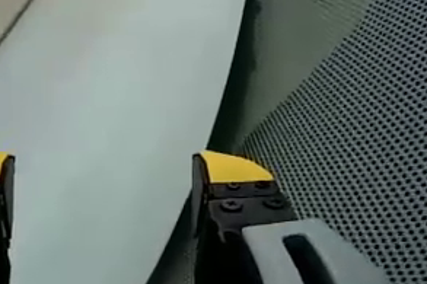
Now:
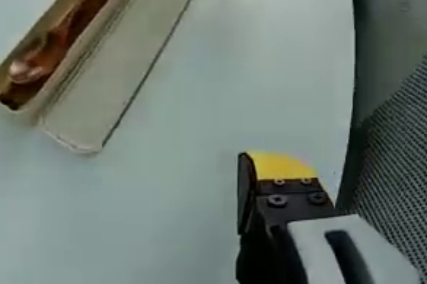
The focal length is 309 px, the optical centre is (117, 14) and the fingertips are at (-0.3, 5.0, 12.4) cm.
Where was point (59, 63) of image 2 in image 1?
out of view
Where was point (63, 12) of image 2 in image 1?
out of view
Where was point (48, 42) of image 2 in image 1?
out of view
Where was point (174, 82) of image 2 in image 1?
[30, 47]
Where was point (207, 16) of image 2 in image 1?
out of view
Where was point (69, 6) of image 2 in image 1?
out of view
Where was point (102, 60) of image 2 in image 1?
out of view
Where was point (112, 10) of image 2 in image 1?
out of view
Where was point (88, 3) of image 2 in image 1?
out of view
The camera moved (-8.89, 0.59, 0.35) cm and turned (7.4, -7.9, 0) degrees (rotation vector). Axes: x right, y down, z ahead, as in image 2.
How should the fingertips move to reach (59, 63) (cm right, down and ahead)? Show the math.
In image 1: out of view, so can't triangulate
Depth by eye ≈ 24.7 cm
Right of the camera ≈ -4.8 cm
Down from the camera ≈ 4.0 cm
Offset = (right, down, depth) - fingertips = (-4.8, 4.0, 24.7) - (-0.3, 5.0, 12.4) = (-4.5, -1.0, 12.3) cm
If I closed now, would that point be between the fingertips? no
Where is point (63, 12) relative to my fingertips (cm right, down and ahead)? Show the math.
In image 1: out of view, so can't triangulate
Depth by eye ≈ 29.1 cm
Right of the camera = (x - centre x) * depth / focal length = (63 - 117) * 29.1 / 309 = -5.1 cm
Down from the camera = (y - centre y) * depth / focal length = (12 - 14) * 29.1 / 309 = -0.2 cm
Offset = (right, down, depth) - fingertips = (-5.1, -0.2, 29.1) - (-0.3, 5.0, 12.4) = (-4.8, -5.2, 16.7) cm
If I closed now, would that point be between the fingertips? no
